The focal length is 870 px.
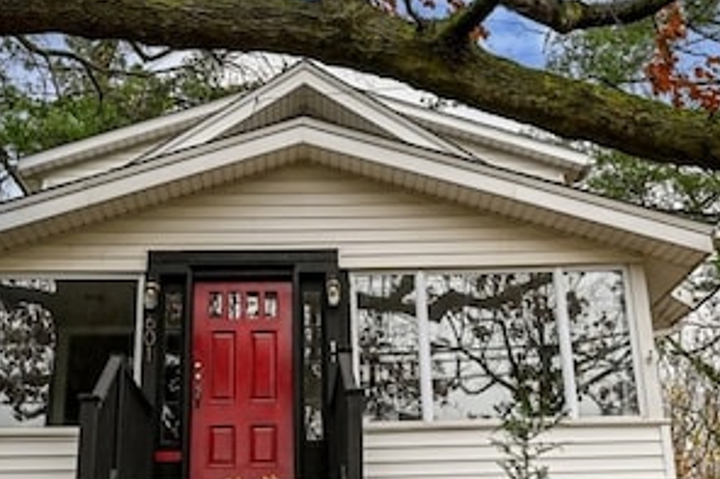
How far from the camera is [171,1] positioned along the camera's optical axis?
5526 mm

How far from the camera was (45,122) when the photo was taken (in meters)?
13.4

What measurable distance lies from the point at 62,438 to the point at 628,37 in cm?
807

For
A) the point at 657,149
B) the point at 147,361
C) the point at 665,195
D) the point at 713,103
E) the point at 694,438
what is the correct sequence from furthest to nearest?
1. the point at 694,438
2. the point at 665,195
3. the point at 147,361
4. the point at 713,103
5. the point at 657,149

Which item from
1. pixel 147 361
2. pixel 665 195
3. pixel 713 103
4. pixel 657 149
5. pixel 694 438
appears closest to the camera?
pixel 657 149

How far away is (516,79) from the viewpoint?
529 cm

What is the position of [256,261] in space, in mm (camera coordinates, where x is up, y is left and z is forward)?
(-225, 1007, 8467)

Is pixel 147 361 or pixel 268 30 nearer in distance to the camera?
pixel 268 30

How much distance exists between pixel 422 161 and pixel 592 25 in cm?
272

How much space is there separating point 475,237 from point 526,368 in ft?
4.48

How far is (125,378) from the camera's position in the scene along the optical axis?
272 inches

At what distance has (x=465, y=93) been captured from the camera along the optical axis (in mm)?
5256

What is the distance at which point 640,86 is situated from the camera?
11.3 meters

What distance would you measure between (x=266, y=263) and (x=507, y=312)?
2393 mm

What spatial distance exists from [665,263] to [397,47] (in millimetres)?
4561

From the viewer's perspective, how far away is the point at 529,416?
24.9 feet

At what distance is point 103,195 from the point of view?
8.18 meters

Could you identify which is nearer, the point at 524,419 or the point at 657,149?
the point at 657,149

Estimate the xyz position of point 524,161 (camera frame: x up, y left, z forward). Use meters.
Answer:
(0.96, -2.07, 11.19)

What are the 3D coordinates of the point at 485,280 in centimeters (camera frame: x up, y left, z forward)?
(-42, -123, 858)

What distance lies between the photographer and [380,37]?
530cm

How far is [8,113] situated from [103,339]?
6570 millimetres

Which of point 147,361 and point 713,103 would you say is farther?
point 147,361
